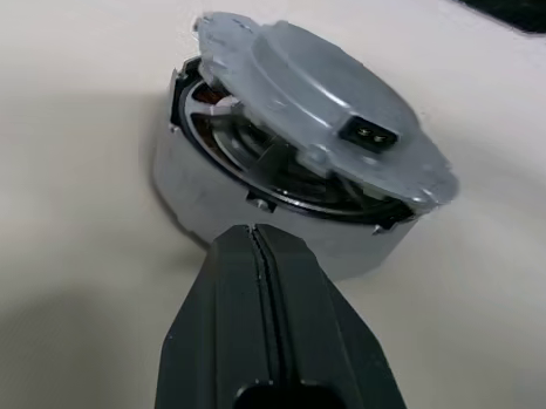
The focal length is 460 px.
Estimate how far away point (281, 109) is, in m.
0.115
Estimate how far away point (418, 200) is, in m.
0.117
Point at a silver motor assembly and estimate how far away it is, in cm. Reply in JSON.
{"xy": [281, 135], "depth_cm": 11.3}
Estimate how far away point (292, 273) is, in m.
0.071
